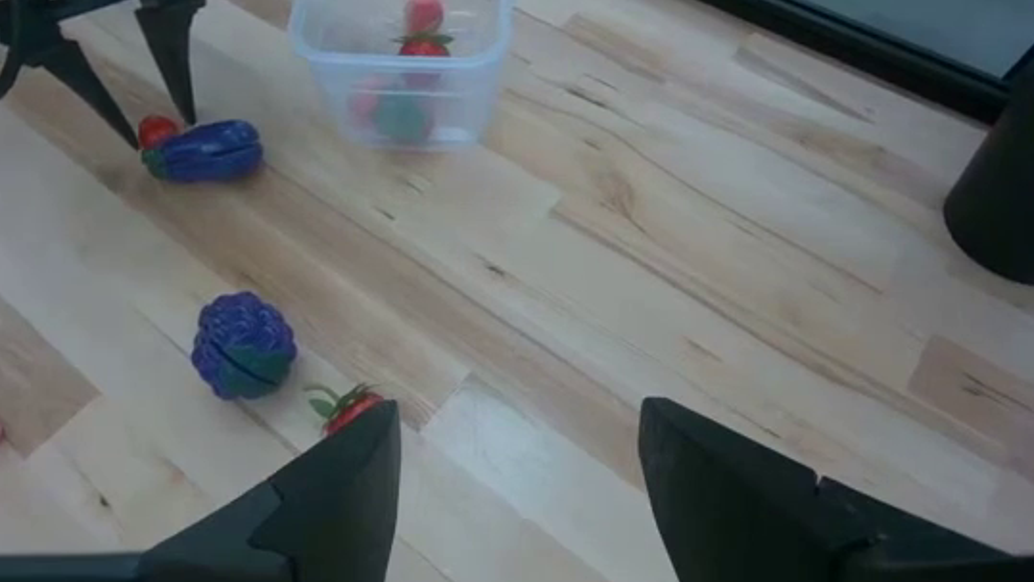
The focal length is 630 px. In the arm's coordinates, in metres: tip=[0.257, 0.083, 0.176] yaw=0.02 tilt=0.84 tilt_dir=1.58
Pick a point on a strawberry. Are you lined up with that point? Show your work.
Strawberry: pixel (424, 6)
Going straight down, the gripper lands at: (480, 557)
Offset right in the picture ≈ -0.037 m
Offset up in the picture ≈ 0.377 m
Picture right, in the arm's axes = (cos(yaw), sin(yaw)) = (cos(0.02), sin(0.02)) = (1.000, 0.020)
Picture up, in the arm's axes = (-sin(yaw), cos(yaw)) = (-0.020, 1.000)
Move = offset right × picture right + offset up × picture up = -0.037 × (1.000, 0.020) + 0.377 × (-0.020, 1.000) = (-0.045, 0.376) m
Target = tip + move = (0.257, 0.083) + (-0.045, 0.376) = (0.212, 0.459) m
Length of the move = √((-0.045)² + 0.376²) = 0.379 m
Lined up (within 0.02 m)? 0.379 ≥ 0.02, so no
